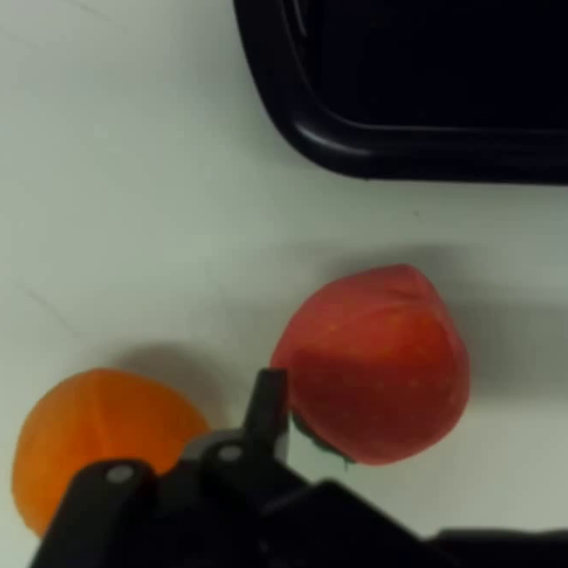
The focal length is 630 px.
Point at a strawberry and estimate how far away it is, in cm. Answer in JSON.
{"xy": [381, 362], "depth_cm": 15.9}
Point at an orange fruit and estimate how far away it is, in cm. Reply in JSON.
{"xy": [110, 432], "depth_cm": 17.4}
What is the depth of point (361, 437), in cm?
16.3
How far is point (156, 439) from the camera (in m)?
0.18
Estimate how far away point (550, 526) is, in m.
0.20
